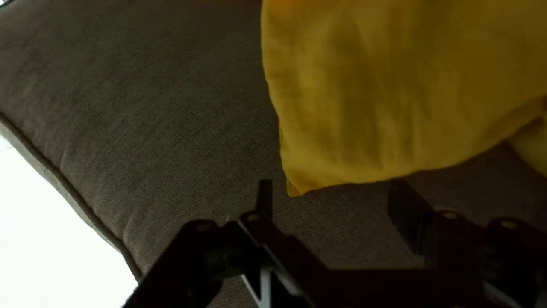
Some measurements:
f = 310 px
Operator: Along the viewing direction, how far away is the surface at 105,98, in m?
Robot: 0.342 metres, roughly.
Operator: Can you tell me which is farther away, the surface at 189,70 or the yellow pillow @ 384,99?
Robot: I think the surface at 189,70.
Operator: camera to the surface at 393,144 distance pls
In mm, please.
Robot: It's about 207 millimetres away.
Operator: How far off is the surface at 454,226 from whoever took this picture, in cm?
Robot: 11.5 centimetres or so.
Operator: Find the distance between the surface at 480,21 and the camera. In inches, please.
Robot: It's 6.9 inches away.
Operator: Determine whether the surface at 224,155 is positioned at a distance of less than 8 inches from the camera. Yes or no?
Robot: no
